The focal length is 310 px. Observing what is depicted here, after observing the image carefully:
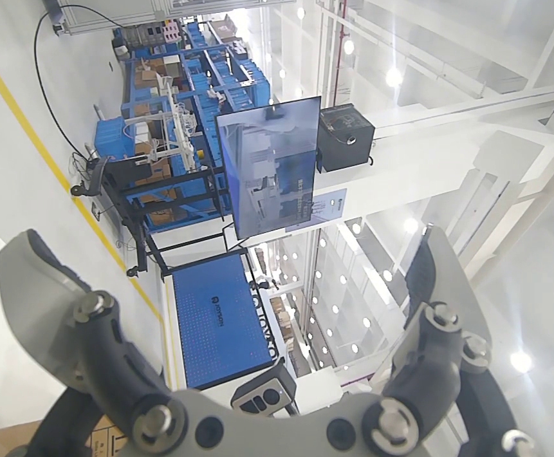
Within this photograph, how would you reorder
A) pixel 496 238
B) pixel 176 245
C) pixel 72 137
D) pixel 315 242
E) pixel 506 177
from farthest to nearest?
pixel 315 242
pixel 496 238
pixel 506 177
pixel 176 245
pixel 72 137

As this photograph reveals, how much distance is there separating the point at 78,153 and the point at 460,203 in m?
5.254

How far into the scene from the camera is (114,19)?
239.3 cm

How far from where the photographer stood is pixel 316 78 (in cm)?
574.2

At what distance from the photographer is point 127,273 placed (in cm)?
266.3

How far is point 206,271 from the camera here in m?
3.992

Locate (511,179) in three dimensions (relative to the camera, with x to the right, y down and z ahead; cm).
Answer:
(316.5, -66.1, 402.2)

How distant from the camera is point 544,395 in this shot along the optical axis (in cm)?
482.4

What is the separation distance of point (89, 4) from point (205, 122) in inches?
57.80

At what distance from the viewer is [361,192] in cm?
394.3

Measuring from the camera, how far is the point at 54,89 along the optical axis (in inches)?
81.78

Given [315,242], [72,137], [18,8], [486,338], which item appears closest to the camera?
[486,338]

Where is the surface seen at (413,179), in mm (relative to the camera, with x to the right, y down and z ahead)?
(1817, -655, 4053)

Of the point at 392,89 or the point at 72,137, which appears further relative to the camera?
the point at 392,89

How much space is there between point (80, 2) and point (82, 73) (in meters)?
0.684

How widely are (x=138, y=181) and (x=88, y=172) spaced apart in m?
0.363

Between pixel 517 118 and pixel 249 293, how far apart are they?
4.273m

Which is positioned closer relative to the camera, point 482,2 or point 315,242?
point 482,2

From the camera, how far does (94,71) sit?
313.6cm

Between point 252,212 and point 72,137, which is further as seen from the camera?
point 252,212

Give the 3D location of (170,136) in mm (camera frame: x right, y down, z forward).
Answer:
(-1040, -892, 2953)

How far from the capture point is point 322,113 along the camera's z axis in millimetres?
3866

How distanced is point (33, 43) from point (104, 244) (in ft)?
4.720
